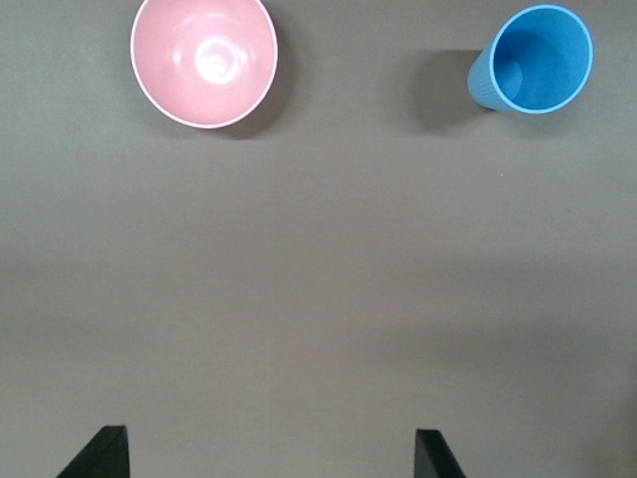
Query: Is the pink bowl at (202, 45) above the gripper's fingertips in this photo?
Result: yes
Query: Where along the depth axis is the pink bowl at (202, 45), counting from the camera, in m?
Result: 0.487
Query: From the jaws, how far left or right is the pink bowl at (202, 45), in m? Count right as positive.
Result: -0.092
